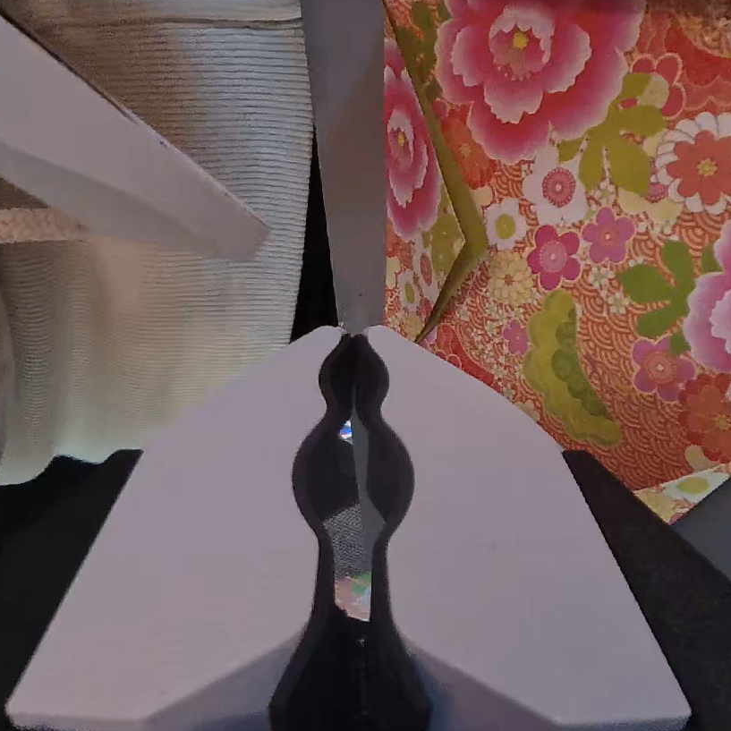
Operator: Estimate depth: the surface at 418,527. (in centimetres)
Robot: 8.4 centimetres
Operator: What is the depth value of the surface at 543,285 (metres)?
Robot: 0.115 metres
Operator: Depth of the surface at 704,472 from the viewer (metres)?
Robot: 0.101 metres
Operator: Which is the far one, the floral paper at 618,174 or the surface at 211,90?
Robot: The surface at 211,90
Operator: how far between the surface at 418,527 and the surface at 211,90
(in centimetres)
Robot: 13.2 centimetres
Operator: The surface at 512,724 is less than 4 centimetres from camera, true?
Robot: No
